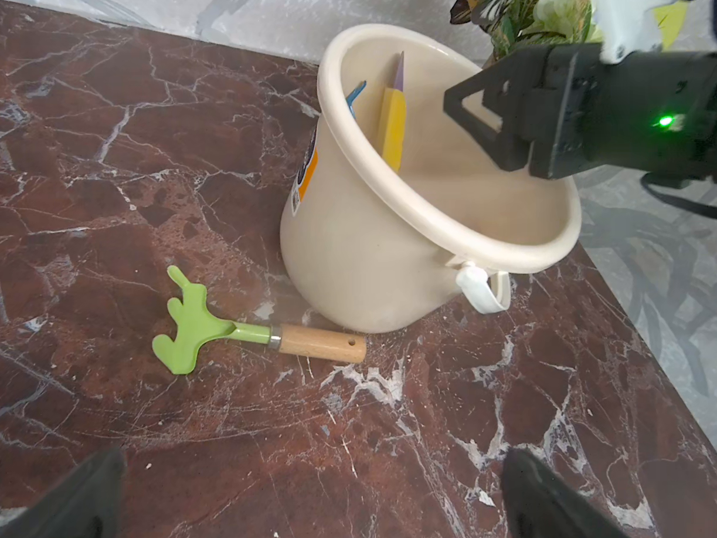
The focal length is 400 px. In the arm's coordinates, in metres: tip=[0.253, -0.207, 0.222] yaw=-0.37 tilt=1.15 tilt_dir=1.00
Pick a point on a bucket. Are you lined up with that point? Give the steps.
Bucket: at (390, 242)
Where the gripper would land if lowered vertically: (178, 527)
Offset right in the image ≈ 0.087 m
Offset up in the image ≈ 0.139 m
Image right, in the arm's axes = (cos(yaw), sin(yaw)) = (cos(-0.37), sin(-0.37)) = (0.932, -0.362)
Image up, in the arm's axes = (-sin(yaw), cos(yaw)) = (0.362, 0.932)
Move = offset right · image right + offset up · image up = 0.087 · (0.932, -0.362) + 0.139 · (0.362, 0.932) = (0.131, 0.098) m
Target = tip + move = (0.253, -0.207) + (0.131, 0.098) = (0.384, -0.109) m
Distance to move = √(0.131² + 0.098²) = 0.164 m
Lined up (within 0.02 m)? 0.164 ≥ 0.02, so no
